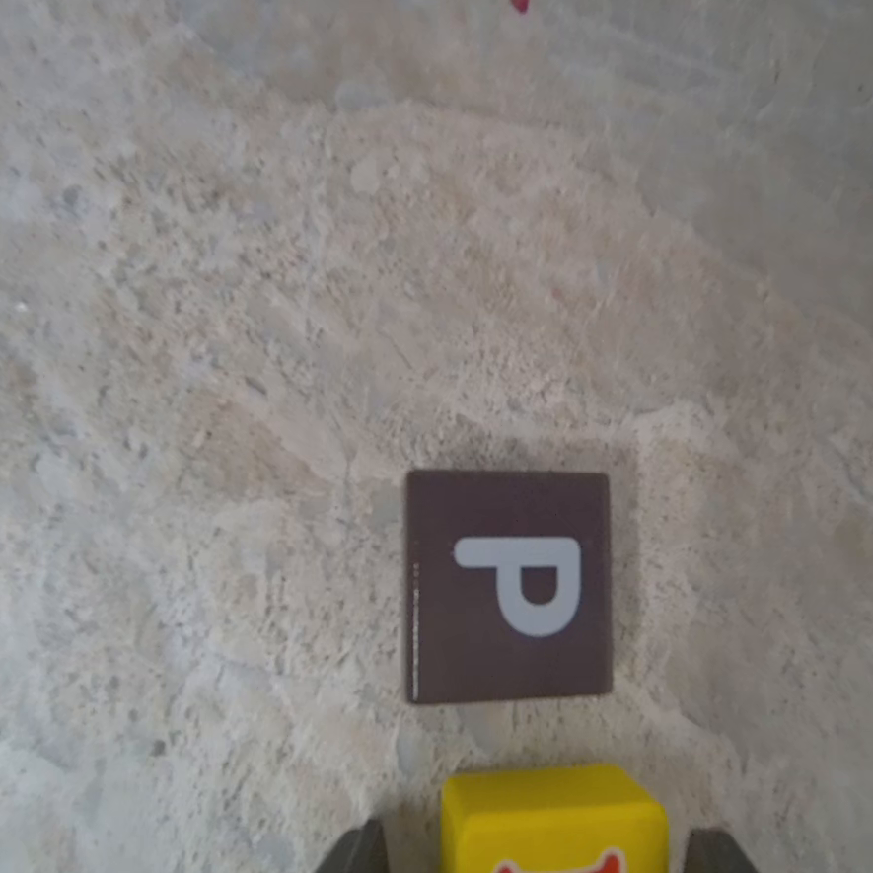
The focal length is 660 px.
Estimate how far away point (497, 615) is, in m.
0.095
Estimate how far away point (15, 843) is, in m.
0.094
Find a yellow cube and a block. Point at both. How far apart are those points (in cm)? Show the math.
Yellow cube: at (556, 847), depth ≈ 8.0 cm
Block: at (504, 535), depth ≈ 9.6 cm
Offset in the image plane ≈ 3.5 cm
Depth offset = 9.6 − 8.0 = 1.6 cm
Distance = √(offset in the image plane² + depth offset²) = √(3.5² + 1.6²) = 3.8 cm
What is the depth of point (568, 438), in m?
0.117
